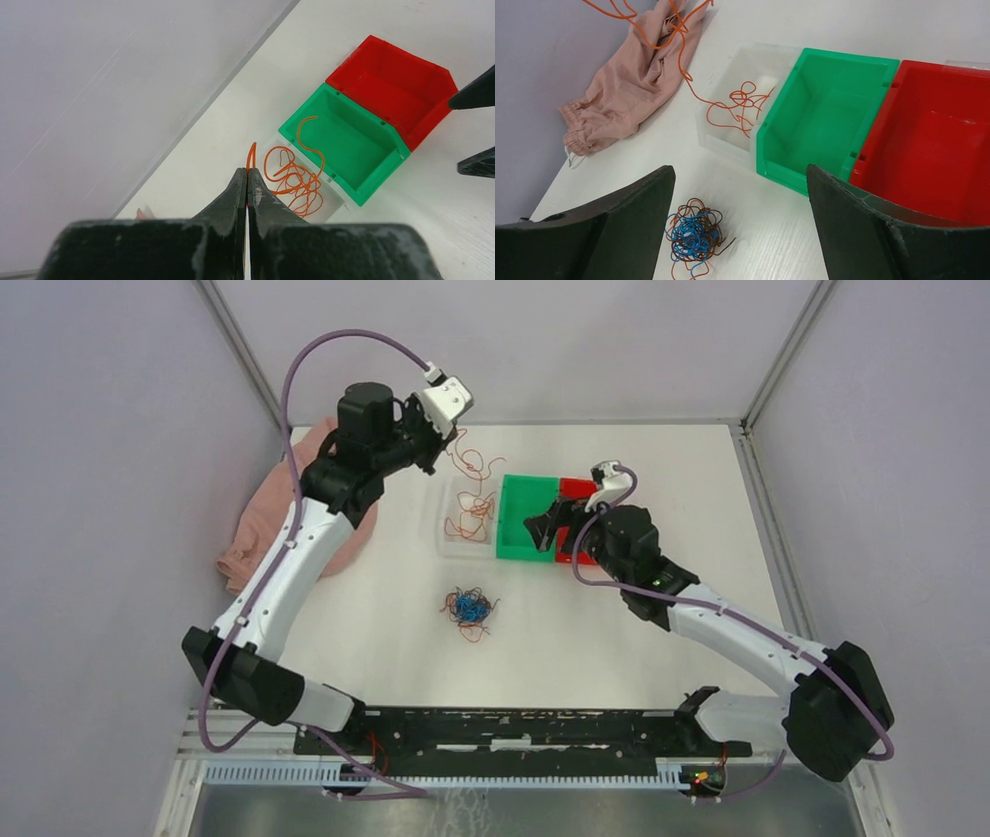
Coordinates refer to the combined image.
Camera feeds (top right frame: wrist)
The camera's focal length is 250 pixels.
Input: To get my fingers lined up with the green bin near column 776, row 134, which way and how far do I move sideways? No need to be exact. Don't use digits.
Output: Five centimetres right
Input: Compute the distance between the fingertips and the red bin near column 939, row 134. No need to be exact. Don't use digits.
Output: Twenty-eight centimetres
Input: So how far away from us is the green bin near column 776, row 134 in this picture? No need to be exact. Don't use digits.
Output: Thirty-four centimetres
